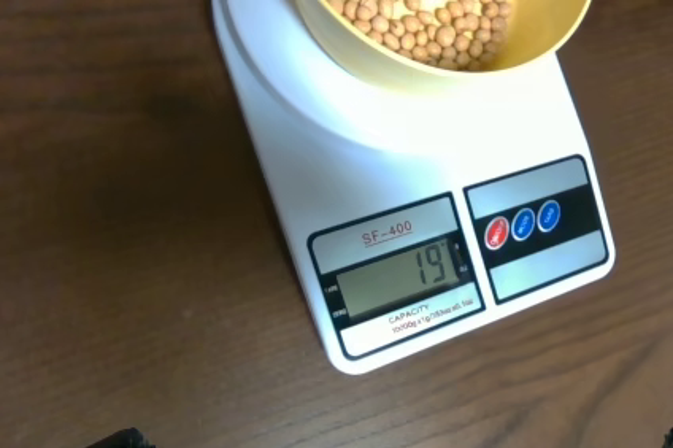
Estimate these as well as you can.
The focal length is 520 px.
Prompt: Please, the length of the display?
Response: Approximately 5 centimeters.

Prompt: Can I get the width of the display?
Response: About 2 centimeters across.

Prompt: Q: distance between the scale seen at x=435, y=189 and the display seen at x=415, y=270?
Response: Somewhere around 4 centimeters.

